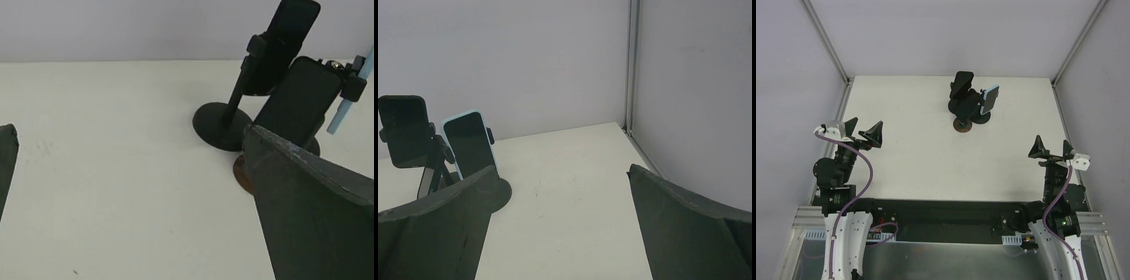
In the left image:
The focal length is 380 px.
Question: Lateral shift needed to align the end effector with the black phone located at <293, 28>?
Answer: Right: 213 mm.

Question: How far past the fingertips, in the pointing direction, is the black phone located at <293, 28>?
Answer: 300 mm.

